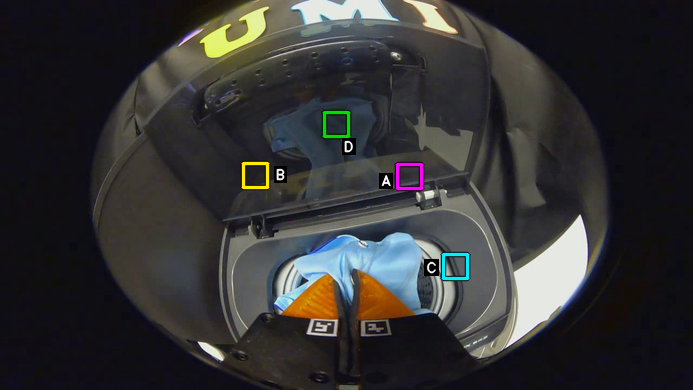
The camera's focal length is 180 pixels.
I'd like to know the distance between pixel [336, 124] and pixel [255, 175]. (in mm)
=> I'd say 100 millimeters.
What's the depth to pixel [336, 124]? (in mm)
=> It's roughly 132 millimeters from the lens.
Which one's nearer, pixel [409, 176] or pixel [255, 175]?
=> Pixel [255, 175] is closest.
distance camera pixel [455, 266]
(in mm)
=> About 192 millimeters from the camera.
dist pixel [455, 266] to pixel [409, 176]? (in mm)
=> It's about 149 millimeters.
